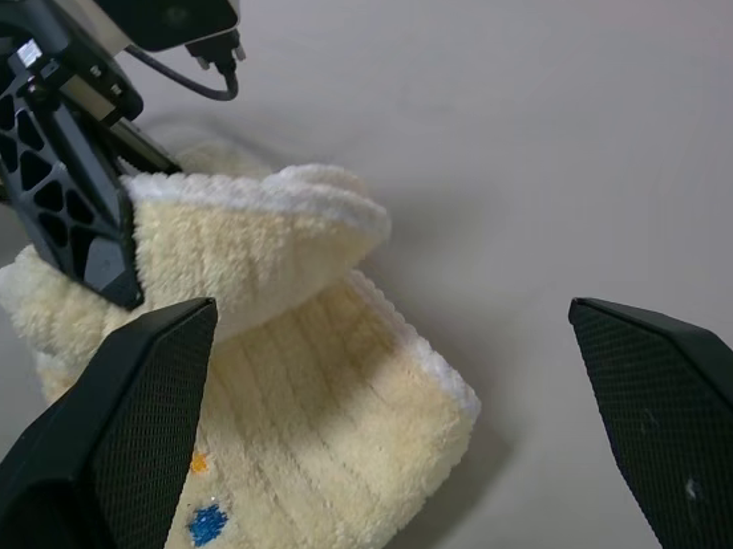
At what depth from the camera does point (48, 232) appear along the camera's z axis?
0.13 metres

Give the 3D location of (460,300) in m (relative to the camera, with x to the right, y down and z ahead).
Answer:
(0.039, 0.011, 0.224)

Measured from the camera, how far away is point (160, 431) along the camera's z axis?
7.2 cm

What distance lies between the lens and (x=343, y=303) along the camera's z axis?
19.5cm

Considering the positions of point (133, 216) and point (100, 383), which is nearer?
point (100, 383)

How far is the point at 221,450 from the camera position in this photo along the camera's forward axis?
165 mm

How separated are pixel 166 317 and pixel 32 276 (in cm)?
7.9

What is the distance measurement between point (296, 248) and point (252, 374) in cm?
6.1

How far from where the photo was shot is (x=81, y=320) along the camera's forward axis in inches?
5.14

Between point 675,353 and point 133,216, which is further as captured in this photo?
point 133,216

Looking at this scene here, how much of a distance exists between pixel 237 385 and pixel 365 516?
59 mm

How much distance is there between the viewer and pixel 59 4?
5.81 inches

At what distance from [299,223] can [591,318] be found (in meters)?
0.07

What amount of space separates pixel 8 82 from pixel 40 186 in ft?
0.12

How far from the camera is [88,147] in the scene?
136 millimetres

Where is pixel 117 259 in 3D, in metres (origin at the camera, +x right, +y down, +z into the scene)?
(-0.062, -0.004, 0.126)

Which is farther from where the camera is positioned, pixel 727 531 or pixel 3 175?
pixel 3 175

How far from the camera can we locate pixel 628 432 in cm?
8.6

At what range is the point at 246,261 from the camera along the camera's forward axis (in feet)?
0.43

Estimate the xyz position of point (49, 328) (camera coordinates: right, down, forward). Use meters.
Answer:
(-0.082, 0.014, 0.131)

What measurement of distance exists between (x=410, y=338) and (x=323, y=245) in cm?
5.7
